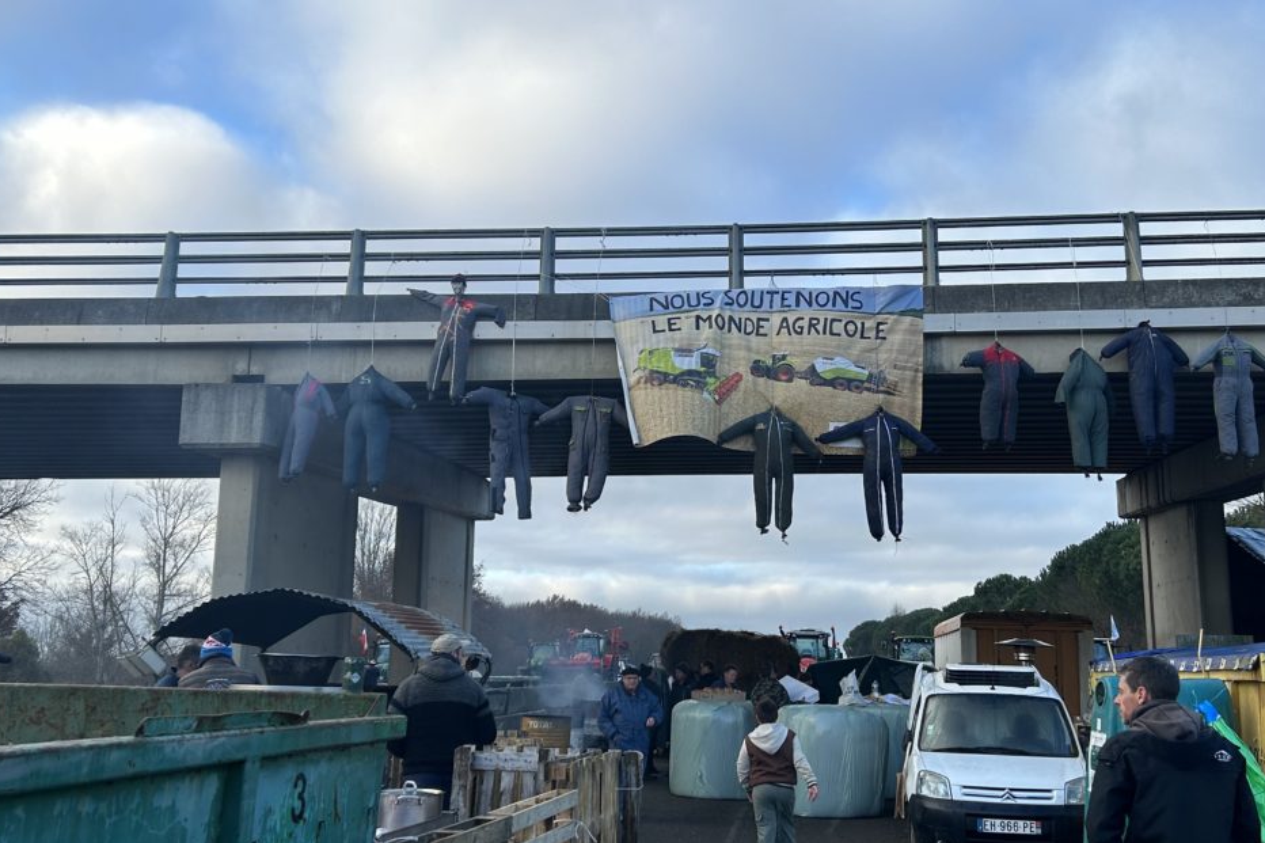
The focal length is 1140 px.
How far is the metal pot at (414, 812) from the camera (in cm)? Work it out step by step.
Opposite edges: (378, 817), (443, 793)
True span: about 33.7 cm
Span in the image = sqrt((443 - 378)^2 + (817 - 793)^2) = 69 px
Distance = focal length * true span / span in the image = 1140 * 33.7 / 69 = 556.8 cm
